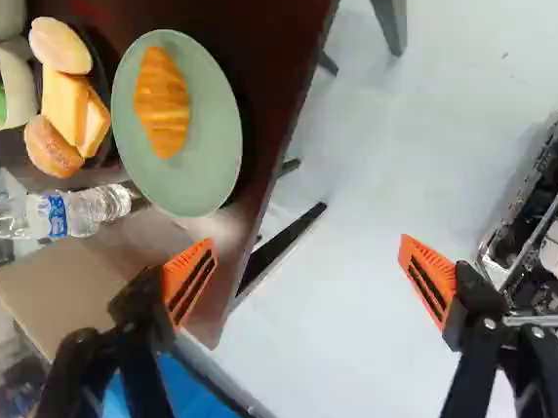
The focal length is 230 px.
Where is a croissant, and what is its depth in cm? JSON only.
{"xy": [159, 98], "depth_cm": 28.7}
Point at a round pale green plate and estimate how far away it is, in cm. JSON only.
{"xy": [190, 184], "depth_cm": 35.1}
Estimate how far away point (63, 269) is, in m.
0.69
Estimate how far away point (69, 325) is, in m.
0.59
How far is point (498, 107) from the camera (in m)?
0.75
